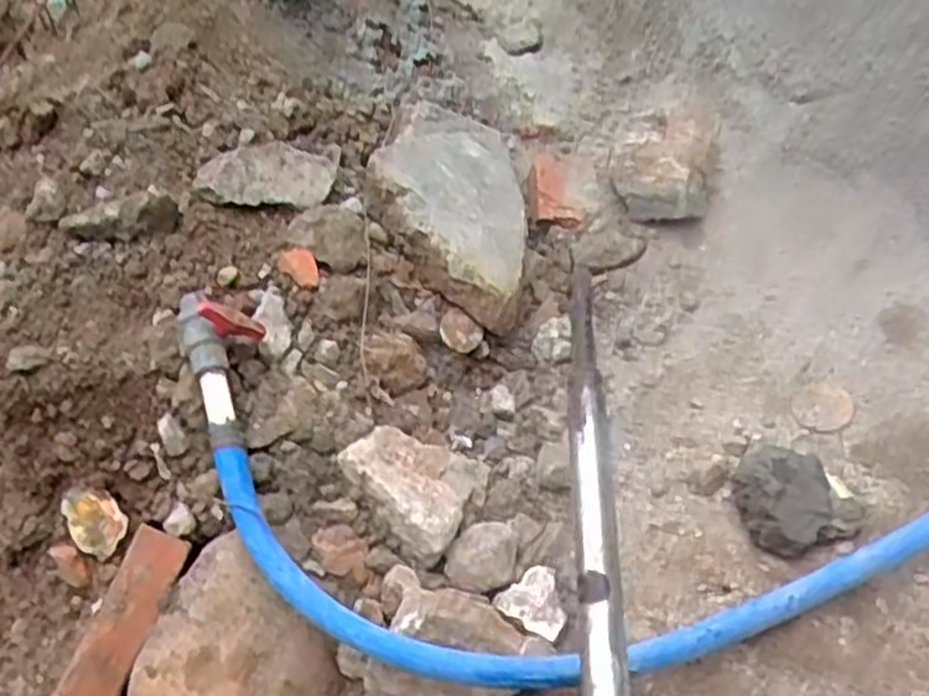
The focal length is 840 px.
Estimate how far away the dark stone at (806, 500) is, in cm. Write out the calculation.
Opposite edges: (733, 502), (860, 502)
Actual span ≈ 11.0 cm
Apparent span = 860 - 733 = 127 px
Depth = focal length * actual span / apparent span = 840 * 11.0 / 127 = 72.8 cm
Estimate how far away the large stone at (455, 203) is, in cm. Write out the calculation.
Opposite edges: (407, 104), (503, 334)
Actual span ≈ 28.9 cm
Apparent span = sqrt((503 - 407)^2 + (334 - 104)^2) = 249 px
Depth = focal length * actual span / apparent span = 840 * 28.9 / 249 = 97.5 cm
